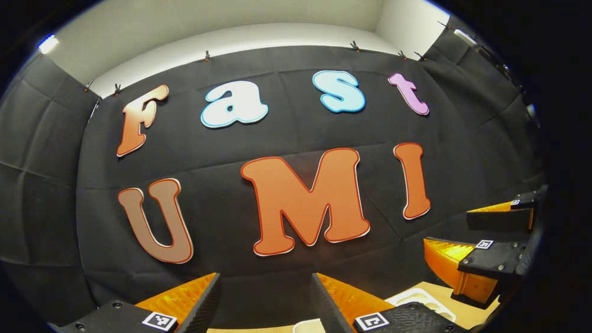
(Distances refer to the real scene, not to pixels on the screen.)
The estimated distance from the spot at (360, 129) to the spot at (230, 254) is 0.618 metres.
The spot at (348, 77) is at a depth of 0.723 metres.
The spot at (360, 129) has a depth from the camera of 0.630 metres.
